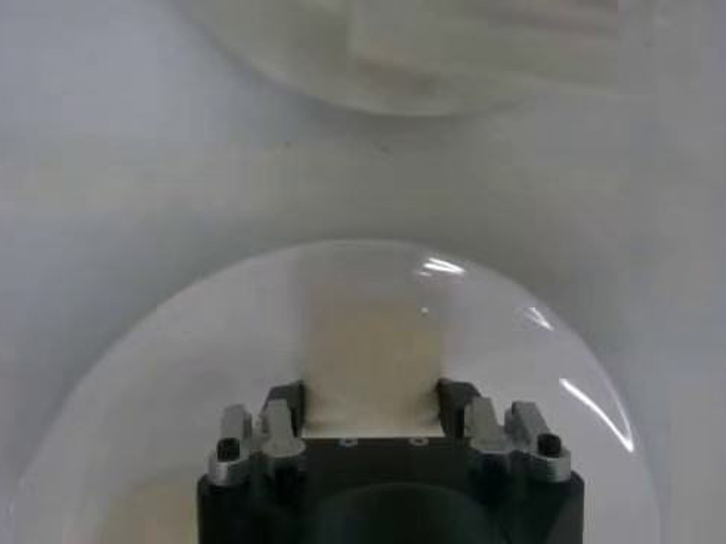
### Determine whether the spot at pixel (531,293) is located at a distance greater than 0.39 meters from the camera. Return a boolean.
False

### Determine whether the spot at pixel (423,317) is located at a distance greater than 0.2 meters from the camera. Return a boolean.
True

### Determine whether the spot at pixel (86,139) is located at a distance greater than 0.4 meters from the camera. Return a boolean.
False

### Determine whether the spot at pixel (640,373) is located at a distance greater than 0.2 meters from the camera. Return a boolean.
True

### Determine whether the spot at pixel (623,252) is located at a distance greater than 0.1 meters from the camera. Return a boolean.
True

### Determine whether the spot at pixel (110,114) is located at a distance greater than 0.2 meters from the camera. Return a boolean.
True

